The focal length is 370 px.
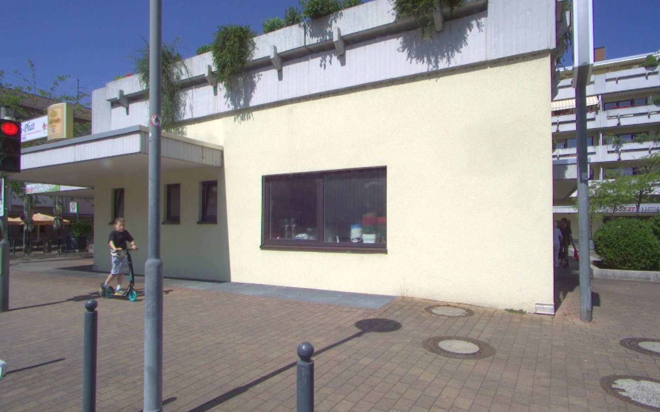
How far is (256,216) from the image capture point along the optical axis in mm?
8339

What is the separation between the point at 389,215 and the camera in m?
6.80

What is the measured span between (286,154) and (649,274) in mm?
9750

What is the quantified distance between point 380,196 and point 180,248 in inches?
217

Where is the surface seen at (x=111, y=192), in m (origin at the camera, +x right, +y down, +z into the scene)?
(-6.40, -0.39, 11.04)

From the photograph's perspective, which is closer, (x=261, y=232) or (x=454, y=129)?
(x=454, y=129)

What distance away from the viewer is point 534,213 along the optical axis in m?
5.70

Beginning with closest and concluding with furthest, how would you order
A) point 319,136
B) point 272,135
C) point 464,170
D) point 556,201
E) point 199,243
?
point 556,201
point 464,170
point 319,136
point 272,135
point 199,243

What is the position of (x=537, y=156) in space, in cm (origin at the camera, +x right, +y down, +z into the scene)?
(321, -74, 573)

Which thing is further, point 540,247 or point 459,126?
point 459,126

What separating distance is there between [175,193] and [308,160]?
424 cm

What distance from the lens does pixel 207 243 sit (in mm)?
9046

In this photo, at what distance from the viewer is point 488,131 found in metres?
6.08

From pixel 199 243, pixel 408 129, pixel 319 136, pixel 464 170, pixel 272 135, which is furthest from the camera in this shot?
pixel 199 243

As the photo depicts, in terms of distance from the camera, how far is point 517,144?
5.87 meters

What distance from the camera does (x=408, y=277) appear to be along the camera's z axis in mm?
6584

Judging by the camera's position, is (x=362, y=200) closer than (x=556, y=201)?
No

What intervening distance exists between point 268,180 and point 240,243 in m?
1.54

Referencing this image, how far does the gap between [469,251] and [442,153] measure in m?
1.66

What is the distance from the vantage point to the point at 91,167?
30.8ft

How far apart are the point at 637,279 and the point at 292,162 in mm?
9432

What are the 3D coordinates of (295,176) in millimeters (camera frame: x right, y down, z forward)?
(-736, -599, 7976)

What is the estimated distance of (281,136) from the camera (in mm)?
8093
